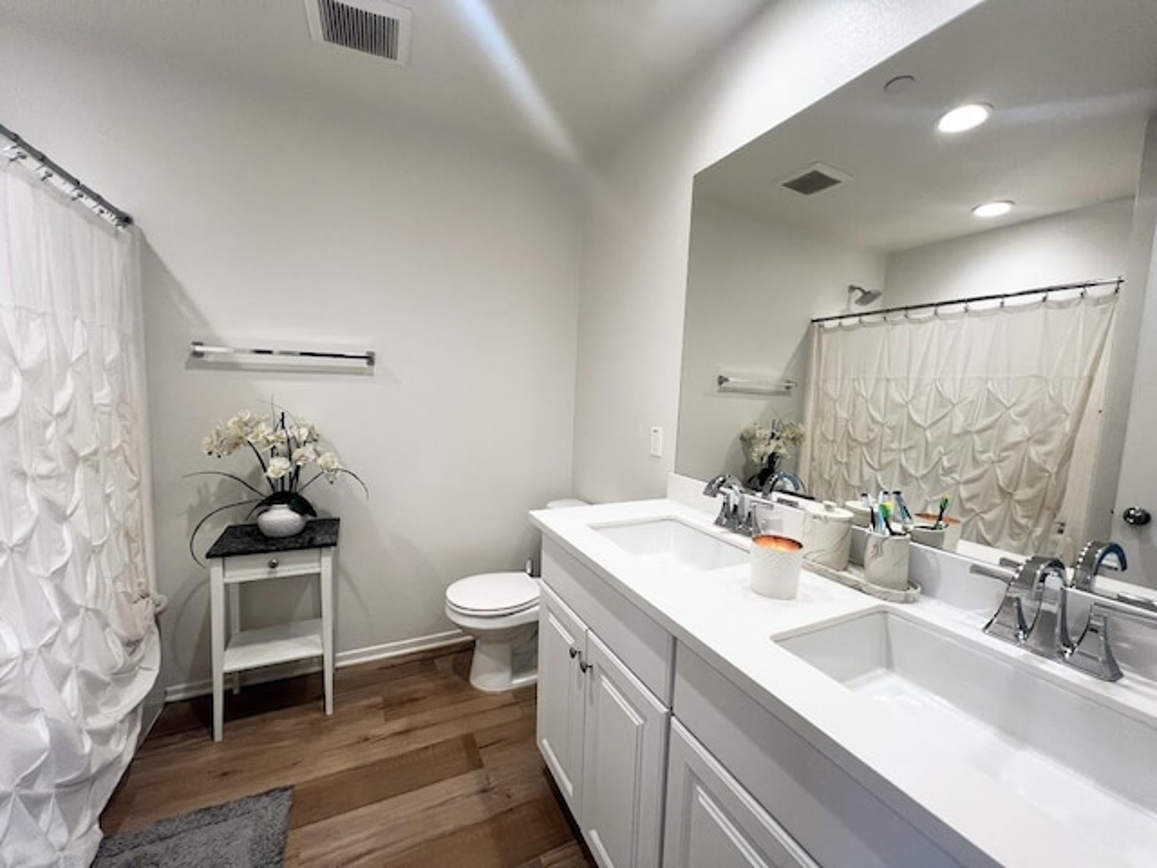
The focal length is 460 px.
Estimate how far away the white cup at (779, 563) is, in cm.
99.9
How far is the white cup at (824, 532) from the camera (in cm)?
114.3
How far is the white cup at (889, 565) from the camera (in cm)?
101.6
